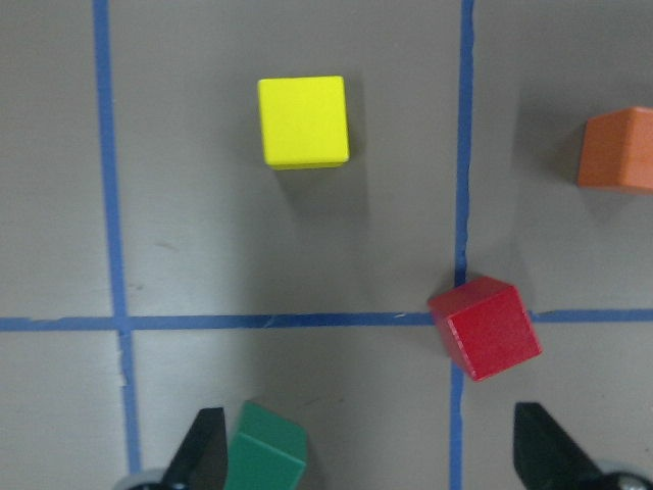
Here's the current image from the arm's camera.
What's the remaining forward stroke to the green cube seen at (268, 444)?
About 183mm along the axis.
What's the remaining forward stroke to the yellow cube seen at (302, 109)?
About 169mm along the axis.
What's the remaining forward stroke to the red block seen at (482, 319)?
About 170mm along the axis.
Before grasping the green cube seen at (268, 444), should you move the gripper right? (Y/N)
N
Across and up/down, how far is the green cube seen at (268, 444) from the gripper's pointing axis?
It's 58mm to the left and 111mm down in the gripper's frame.
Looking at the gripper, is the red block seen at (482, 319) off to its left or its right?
I'm going with right.
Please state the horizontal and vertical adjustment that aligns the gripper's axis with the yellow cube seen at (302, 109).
Go 30mm to the left and 132mm up.
